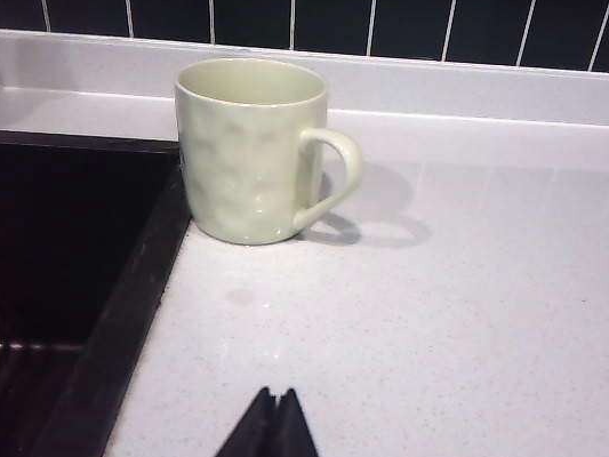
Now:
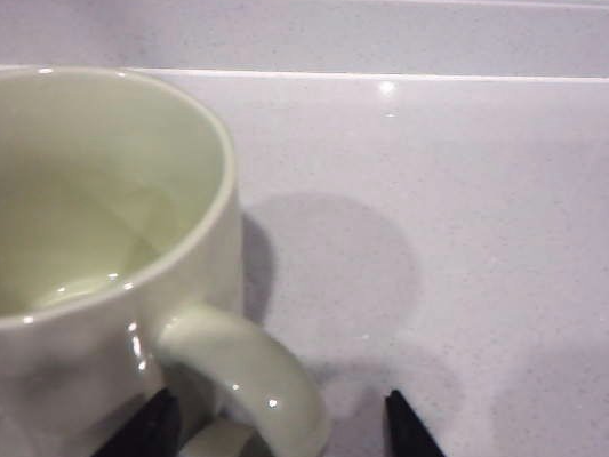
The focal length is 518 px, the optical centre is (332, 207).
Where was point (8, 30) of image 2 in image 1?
[174, 76]
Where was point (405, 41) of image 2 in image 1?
[412, 92]
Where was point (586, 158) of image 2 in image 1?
[525, 157]
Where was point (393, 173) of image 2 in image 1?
[401, 156]
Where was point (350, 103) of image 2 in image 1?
[376, 126]
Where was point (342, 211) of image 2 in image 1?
[369, 169]
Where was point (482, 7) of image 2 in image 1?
[460, 72]
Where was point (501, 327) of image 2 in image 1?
[457, 214]
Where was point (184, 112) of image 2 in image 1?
[304, 73]
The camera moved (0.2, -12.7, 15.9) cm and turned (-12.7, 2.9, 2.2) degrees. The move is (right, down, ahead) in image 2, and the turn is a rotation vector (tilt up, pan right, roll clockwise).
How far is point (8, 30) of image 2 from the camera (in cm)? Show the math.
Same point in image 1: (174, 76)
Lens distortion: small
Without the rotation = (174, 76) rotated by (12.7, -2.9, -2.2) degrees = (122, -52)
Disparity in x = 122 - 8 = 114 px
Pixels from centre = 122 - 332 = -210 px
Depth = (focal length * move right - pixels from centre * move ahead) / disparity = (518 * 0.2 - (-210) * 15.9) / 114 = (103.6 - (-3339)) / 114 = 3442.6 / 114 = 30.2 cm
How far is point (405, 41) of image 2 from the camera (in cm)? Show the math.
Same point in image 1: (412, 92)
Lens distortion: small
Without the rotation = (412, 92) rotated by (12.7, -2.9, -2.2) degrees = (383, -38)
Disparity in y = -38 - 41 = -79 px
Pixels from centre = -38 - 207 = -245 px
Depth = (focal length * move down - pixels from centre * move ahead) / disparity = (518 * (-12.7) - (-245) * 15.9) / (-79) = (-6578.6 - (-3895.5)) / (-79) = -2683.1 / (-79) = 34.0 cm
